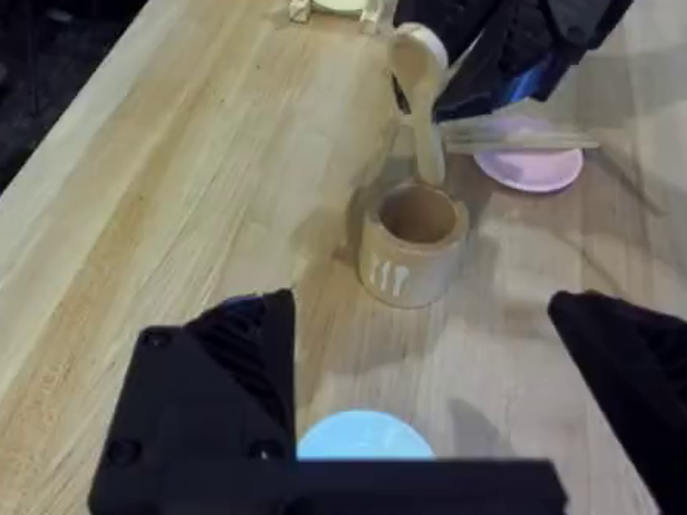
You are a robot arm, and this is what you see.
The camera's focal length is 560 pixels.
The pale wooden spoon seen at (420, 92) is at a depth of 246 mm.
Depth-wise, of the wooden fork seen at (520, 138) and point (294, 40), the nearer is the wooden fork seen at (520, 138).
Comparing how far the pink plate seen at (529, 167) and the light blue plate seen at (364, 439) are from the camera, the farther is the pink plate.
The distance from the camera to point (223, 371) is 126 mm.
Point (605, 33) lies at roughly 269 mm from the camera.
